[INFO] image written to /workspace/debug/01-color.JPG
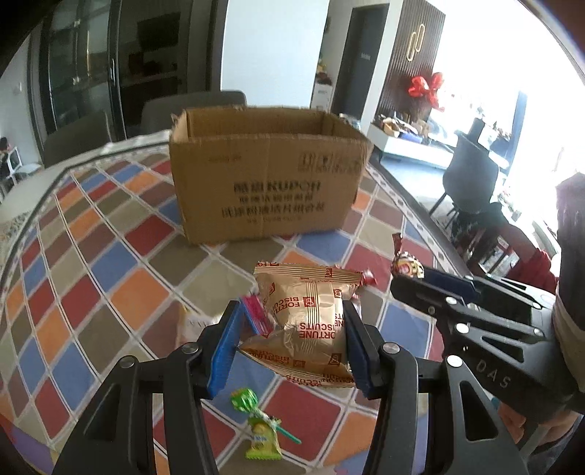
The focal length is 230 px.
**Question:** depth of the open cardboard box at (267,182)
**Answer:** roughly 239 mm

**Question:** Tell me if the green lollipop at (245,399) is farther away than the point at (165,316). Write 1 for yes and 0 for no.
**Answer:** 0

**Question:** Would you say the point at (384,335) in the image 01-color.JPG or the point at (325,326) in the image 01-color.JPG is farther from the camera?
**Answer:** the point at (384,335) in the image 01-color.JPG

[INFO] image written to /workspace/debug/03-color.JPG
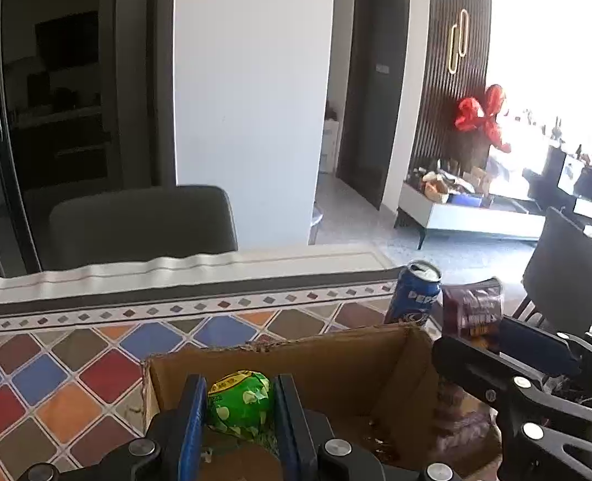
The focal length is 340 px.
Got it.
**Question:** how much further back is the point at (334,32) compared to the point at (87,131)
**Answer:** roughly 640 mm

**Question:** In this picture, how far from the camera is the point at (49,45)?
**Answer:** roughly 2160 mm

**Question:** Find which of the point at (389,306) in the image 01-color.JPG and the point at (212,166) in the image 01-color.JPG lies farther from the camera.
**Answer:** the point at (389,306) in the image 01-color.JPG

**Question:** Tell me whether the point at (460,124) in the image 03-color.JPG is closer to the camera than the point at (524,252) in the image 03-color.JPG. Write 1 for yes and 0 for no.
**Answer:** 1

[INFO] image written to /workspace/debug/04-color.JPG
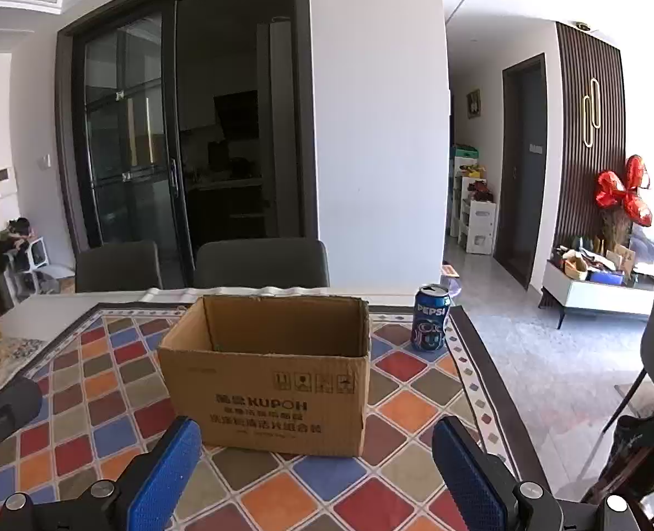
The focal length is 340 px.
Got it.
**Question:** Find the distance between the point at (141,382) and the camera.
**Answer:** roughly 489 mm

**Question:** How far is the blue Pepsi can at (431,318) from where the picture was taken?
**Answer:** roughly 541 mm

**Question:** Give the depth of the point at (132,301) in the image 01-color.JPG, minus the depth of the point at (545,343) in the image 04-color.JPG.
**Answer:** -1597 mm

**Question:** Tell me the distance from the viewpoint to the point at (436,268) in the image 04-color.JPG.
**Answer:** roughly 1581 mm

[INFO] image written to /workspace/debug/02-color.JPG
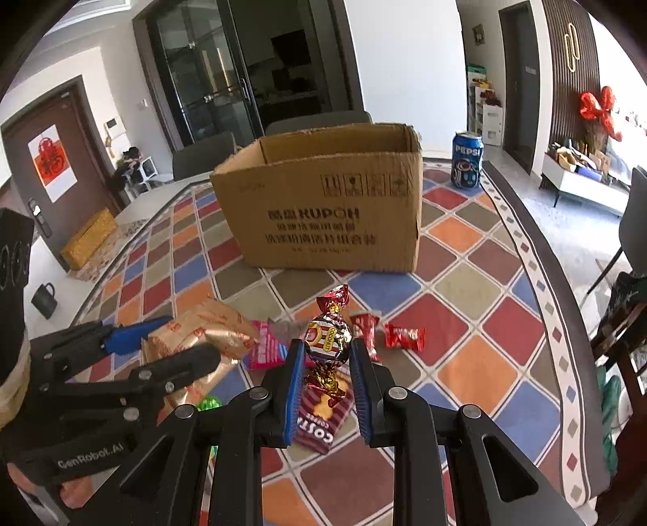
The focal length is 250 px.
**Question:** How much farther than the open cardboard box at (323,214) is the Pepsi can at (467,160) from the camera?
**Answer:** roughly 112 mm

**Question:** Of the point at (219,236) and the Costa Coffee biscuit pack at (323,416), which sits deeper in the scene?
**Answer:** the point at (219,236)

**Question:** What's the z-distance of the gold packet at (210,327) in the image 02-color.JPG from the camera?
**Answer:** roughly 130 mm

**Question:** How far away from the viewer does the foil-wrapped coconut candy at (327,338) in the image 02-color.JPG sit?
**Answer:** roughly 111 mm

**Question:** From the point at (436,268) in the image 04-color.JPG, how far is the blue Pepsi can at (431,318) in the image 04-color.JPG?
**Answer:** roughly 1100 mm

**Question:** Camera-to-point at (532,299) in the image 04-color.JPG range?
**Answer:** roughly 2422 mm

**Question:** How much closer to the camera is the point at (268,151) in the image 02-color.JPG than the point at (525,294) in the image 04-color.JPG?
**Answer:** 2168 mm

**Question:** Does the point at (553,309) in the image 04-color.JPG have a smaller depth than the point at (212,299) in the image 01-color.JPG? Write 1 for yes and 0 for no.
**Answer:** 0

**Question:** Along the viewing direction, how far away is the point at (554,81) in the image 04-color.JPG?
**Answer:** roughly 1848 mm

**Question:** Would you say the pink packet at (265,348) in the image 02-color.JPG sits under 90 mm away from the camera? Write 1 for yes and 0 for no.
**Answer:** 0

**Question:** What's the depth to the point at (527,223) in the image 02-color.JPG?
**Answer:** roughly 313 mm

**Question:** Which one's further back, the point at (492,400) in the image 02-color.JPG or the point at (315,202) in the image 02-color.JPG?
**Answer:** the point at (315,202) in the image 02-color.JPG

